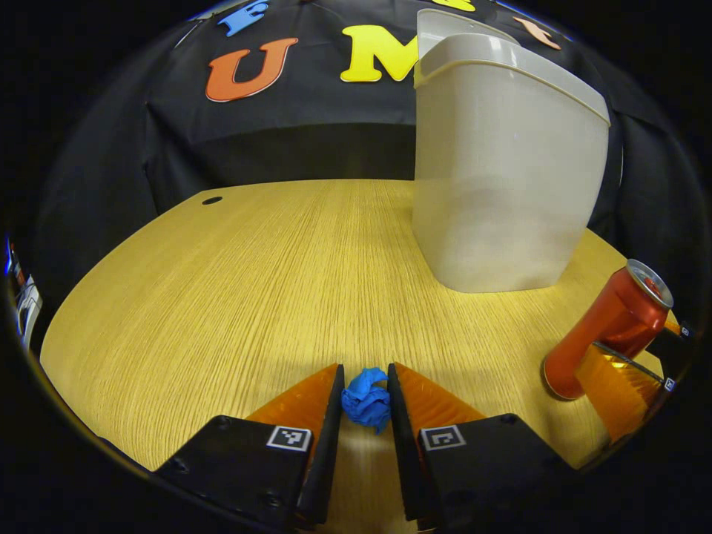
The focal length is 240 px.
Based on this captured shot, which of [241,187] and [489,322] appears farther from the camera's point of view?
[241,187]

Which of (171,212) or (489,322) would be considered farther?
(171,212)

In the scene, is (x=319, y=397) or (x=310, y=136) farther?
(x=310, y=136)

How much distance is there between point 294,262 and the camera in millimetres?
255

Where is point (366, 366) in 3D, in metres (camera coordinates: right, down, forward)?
(0.007, 0.076, 0.148)

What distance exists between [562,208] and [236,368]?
30.6 centimetres

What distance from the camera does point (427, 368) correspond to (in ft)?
0.472

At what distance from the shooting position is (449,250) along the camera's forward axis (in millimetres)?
197

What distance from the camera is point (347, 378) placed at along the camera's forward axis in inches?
5.51

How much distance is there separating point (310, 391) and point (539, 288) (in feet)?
0.845

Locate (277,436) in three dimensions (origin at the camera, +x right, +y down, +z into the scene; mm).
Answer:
(-29, 68, 60)

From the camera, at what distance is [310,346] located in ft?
0.532

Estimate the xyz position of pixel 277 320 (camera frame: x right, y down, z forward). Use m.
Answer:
(-0.064, 0.049, 0.182)

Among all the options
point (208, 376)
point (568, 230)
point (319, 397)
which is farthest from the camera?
point (568, 230)

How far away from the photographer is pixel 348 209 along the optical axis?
391 mm

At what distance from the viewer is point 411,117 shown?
48.9 cm

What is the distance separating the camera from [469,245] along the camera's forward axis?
18.1 centimetres

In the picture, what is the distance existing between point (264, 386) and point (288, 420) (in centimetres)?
6.4

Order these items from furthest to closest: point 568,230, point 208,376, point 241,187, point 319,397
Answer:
point 241,187
point 568,230
point 208,376
point 319,397

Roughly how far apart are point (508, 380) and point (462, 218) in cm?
14.6

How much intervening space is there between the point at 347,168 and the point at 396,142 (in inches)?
5.92

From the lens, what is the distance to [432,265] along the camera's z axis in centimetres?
23.5

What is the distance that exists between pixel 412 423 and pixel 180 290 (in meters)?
0.262
